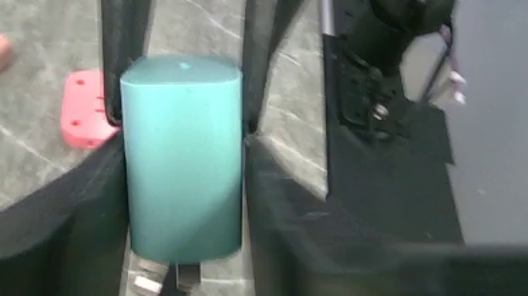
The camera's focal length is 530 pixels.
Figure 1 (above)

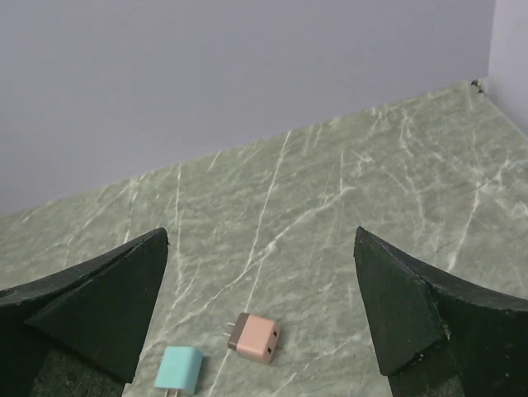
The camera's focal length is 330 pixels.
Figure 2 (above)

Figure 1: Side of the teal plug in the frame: left.
